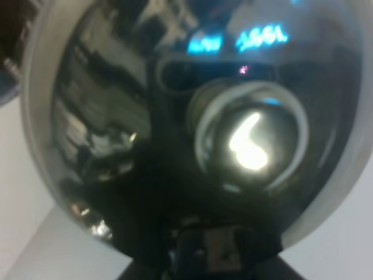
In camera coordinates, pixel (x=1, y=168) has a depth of 32 cm.
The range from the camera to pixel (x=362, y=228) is 45 cm.
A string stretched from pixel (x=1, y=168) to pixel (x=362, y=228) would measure 41 cm.
